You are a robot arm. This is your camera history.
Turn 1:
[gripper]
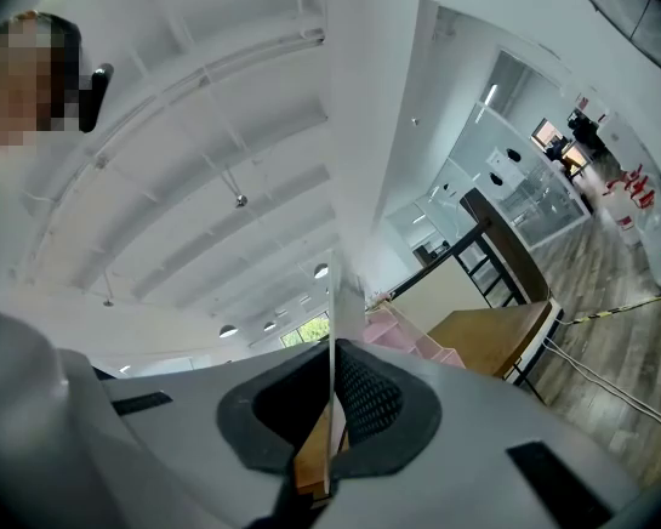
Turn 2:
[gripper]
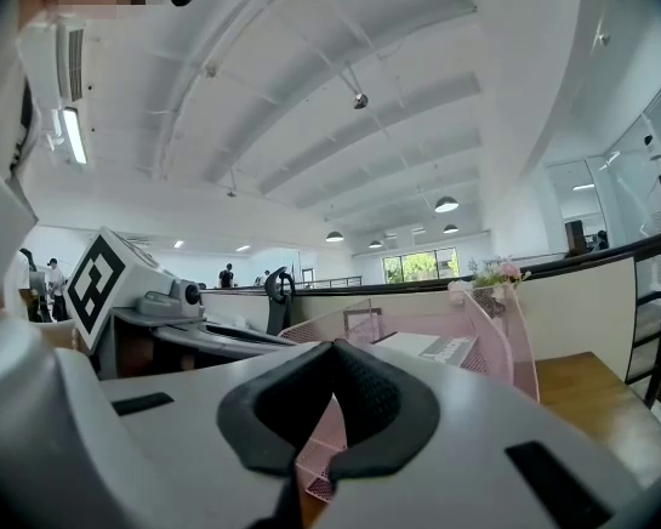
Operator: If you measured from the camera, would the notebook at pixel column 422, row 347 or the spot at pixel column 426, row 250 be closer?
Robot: The notebook at pixel column 422, row 347.
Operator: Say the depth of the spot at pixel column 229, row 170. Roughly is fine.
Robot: 3.2m.
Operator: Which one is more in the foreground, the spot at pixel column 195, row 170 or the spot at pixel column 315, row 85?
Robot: The spot at pixel column 315, row 85.
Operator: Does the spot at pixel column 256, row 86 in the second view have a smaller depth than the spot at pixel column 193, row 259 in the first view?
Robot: Yep.
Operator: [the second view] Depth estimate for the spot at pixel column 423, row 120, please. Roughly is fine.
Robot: 2.4m.
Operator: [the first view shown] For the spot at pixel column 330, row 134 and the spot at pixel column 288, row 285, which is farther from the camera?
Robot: The spot at pixel column 288, row 285.
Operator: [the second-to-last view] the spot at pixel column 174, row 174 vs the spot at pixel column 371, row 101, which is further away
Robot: The spot at pixel column 174, row 174.
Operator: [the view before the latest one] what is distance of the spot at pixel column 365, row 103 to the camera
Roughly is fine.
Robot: 1.5m.
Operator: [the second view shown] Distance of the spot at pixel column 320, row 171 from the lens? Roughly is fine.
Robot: 3.9m.
